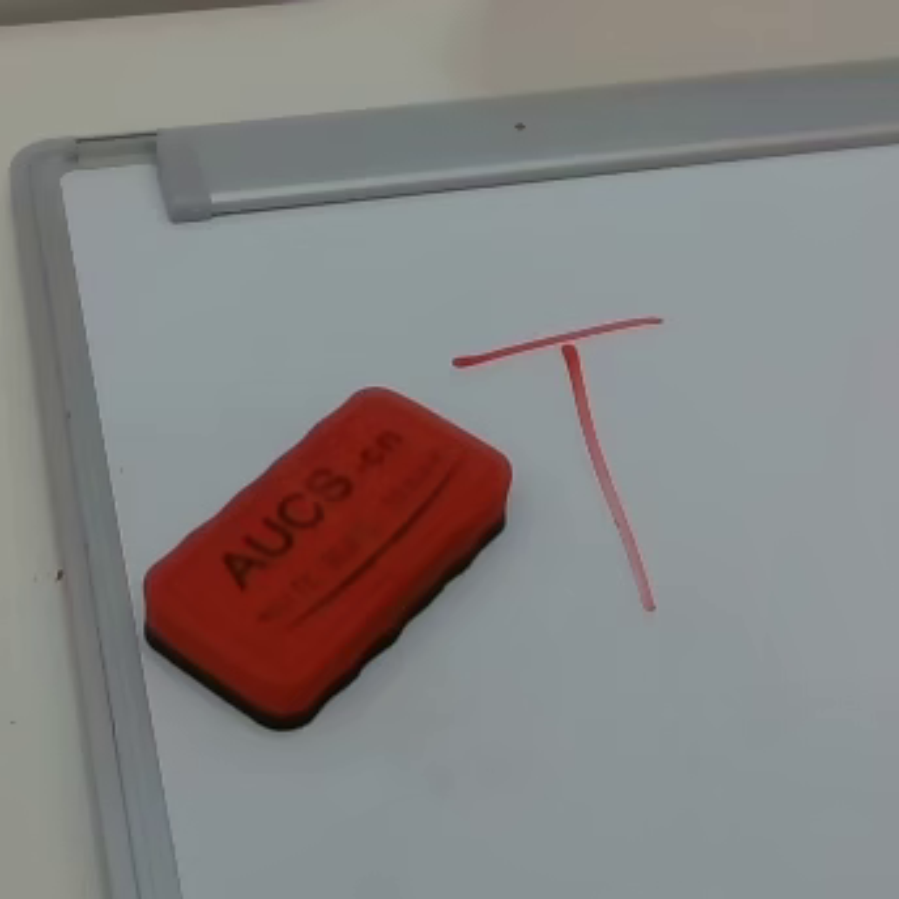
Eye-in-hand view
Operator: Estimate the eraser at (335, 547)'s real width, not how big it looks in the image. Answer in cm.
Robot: ~5.8 centimetres
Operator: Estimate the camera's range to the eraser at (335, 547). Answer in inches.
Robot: ~17.1 inches
